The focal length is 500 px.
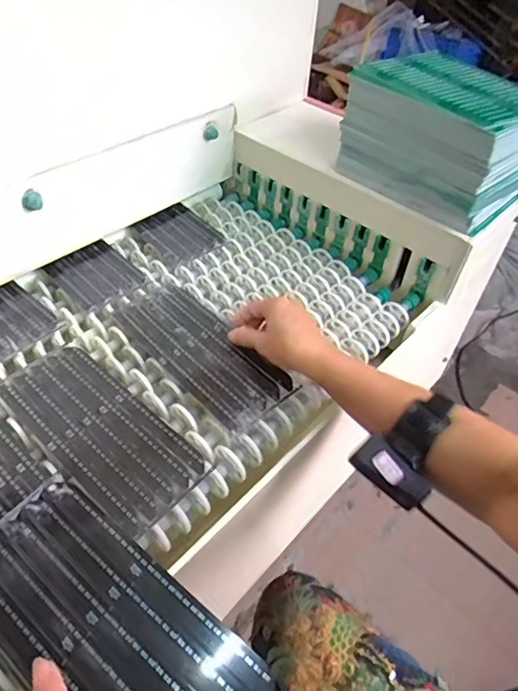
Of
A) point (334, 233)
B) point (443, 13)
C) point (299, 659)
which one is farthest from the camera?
point (443, 13)

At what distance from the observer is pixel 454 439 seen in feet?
1.464

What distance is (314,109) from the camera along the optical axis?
85.6 cm

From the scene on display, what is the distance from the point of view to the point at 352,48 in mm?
2467

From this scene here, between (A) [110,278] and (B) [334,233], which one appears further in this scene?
(B) [334,233]

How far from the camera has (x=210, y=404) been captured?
53.5 centimetres

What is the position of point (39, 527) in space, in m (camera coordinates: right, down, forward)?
(-0.168, 0.138, 0.389)

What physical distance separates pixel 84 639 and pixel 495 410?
68.68 inches

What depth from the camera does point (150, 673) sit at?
334 millimetres

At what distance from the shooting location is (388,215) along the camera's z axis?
672 mm

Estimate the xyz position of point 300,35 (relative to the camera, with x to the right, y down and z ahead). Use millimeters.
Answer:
(67, -508, 805)

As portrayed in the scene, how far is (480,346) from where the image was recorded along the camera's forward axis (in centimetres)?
184.7

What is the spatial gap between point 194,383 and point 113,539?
0.202 meters

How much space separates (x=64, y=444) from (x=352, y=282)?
1.398ft

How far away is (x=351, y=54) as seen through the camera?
8.054 feet

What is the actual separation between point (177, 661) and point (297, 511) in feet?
1.729

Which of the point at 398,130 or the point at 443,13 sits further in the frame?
the point at 443,13

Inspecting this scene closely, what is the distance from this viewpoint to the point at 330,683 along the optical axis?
589 mm

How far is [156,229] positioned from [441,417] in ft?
1.621

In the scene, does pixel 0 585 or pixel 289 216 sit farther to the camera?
pixel 289 216

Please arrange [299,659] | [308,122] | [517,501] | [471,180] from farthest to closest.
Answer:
[308,122], [299,659], [471,180], [517,501]

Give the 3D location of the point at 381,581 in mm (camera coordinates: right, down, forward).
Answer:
(313, 602, 1321)

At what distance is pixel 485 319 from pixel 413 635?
4.069 feet
